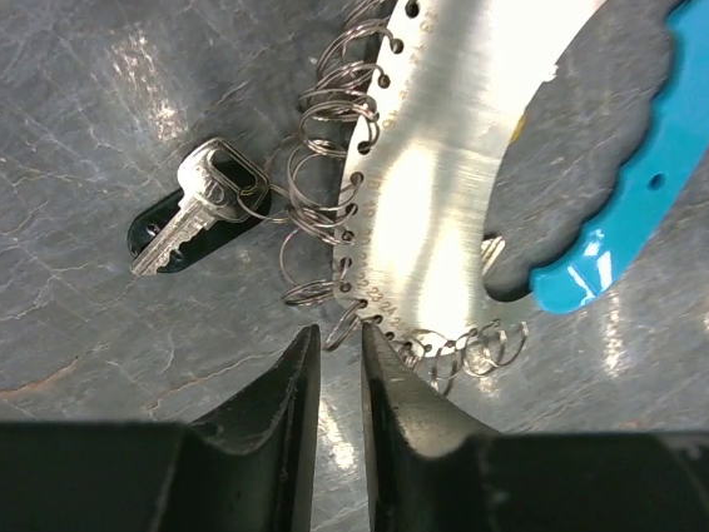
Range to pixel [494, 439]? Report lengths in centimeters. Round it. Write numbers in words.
three centimetres
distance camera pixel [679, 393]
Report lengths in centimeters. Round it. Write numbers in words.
twenty-five centimetres
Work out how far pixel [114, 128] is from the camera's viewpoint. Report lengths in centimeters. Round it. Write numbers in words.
thirteen centimetres
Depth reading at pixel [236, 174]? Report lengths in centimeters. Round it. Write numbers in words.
fourteen centimetres
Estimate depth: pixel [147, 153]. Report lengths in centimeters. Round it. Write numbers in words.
fourteen centimetres
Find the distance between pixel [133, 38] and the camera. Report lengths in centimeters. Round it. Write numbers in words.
twelve centimetres
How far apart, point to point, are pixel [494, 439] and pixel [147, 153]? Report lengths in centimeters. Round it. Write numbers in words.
thirteen centimetres
